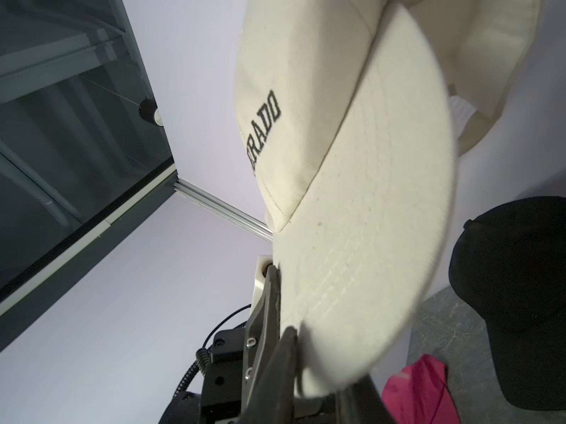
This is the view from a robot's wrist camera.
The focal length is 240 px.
Input: Which side of the image centre is crowded by the black cap at <536, 270>, left or right? Format: JSON
Output: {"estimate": "right"}
Input: In a camera coordinate system whose z axis points into the scene, would the brim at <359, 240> sit at a lower z than the black cap at <536, 270>? Format: JSON
Output: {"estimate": "yes"}
Input: Suppose the brim leans over sideways onto the black cap at <536, 270>. Which side of the brim should be propped, right or left, camera's view? Format: JSON
Output: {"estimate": "right"}
